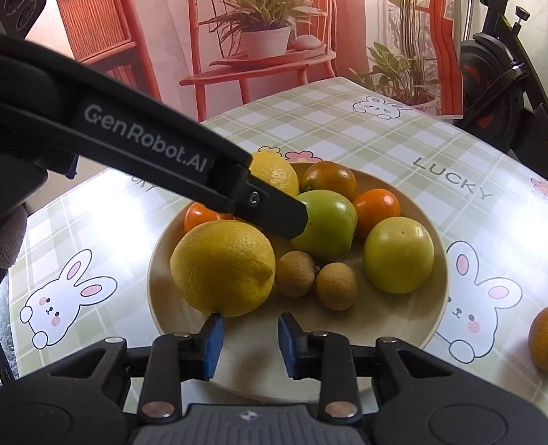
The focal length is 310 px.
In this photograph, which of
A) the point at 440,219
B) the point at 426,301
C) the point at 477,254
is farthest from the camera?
the point at 440,219

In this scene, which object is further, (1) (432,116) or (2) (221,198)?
(1) (432,116)

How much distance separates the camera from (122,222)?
27.0cm

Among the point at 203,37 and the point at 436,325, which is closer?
the point at 436,325

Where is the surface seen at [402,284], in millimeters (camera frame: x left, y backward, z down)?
(-75, -168, 35)

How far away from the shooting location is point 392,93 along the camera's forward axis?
910 mm

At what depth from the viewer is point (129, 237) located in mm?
254

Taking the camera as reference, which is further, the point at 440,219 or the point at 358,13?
the point at 358,13

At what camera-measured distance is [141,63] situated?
2.230ft

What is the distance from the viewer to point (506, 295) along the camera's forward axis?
0.579ft

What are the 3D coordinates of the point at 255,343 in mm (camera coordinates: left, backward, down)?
(10, -171, 70)

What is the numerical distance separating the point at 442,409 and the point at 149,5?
2.812ft

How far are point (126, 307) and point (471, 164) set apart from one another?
0.37m

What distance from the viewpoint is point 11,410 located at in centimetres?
3.8

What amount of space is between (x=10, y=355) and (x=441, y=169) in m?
0.44

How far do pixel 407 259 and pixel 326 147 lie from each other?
7.80 inches

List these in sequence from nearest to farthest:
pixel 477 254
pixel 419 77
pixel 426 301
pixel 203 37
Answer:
1. pixel 426 301
2. pixel 477 254
3. pixel 203 37
4. pixel 419 77

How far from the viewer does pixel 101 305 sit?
0.666ft

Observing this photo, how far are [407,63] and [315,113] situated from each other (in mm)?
732

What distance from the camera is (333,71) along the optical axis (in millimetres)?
861

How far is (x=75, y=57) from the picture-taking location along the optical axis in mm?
623

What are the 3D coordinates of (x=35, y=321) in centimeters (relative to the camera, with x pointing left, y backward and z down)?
(19.5, -19.2, 7.9)

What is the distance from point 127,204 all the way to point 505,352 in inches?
13.67
